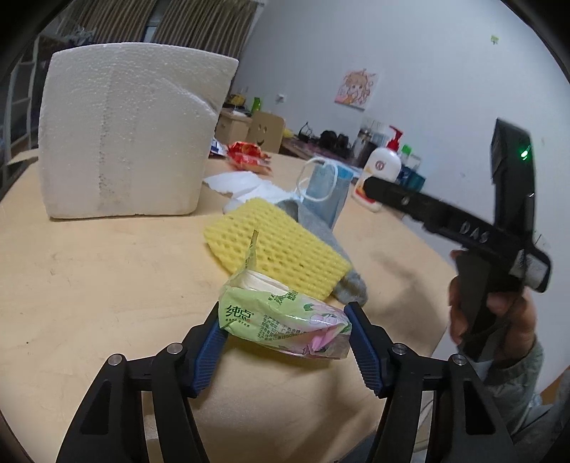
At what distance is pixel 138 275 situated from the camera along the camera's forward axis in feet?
0.426

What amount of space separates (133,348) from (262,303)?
0.265 ft

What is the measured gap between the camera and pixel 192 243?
0.178 metres

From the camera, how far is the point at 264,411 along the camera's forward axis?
9.3cm

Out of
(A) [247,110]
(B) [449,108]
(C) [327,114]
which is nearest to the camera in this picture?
(B) [449,108]

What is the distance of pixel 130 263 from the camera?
0.134 m

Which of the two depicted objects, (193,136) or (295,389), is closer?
(295,389)

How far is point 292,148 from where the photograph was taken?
34.98 inches

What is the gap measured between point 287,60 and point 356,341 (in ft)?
8.309

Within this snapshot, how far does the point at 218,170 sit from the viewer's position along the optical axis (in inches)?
13.04

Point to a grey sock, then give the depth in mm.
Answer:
(317, 227), 224 mm

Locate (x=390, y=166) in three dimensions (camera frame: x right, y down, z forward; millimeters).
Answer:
(222, -174, 408)

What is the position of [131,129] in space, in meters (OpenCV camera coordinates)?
(-0.123, -0.093, 0.122)

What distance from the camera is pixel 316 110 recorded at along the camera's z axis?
147.6 cm

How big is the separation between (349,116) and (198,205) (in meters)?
1.426

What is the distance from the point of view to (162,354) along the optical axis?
6.6 cm

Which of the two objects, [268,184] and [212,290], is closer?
[212,290]

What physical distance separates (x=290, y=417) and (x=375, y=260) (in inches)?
9.12

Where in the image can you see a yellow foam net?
[274, 246]

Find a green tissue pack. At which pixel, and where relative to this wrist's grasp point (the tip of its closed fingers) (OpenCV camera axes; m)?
[285, 320], offset (0.000, -0.003, -0.040)

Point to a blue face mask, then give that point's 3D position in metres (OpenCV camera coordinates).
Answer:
(325, 185), at (0.039, -0.063, 0.211)
